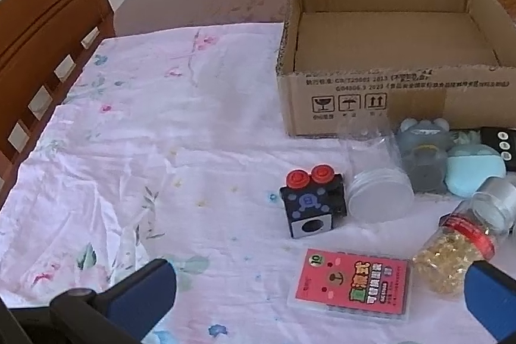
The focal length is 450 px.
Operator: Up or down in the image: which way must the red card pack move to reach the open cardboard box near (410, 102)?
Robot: Up
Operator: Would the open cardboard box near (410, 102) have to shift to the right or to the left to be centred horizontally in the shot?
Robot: Left
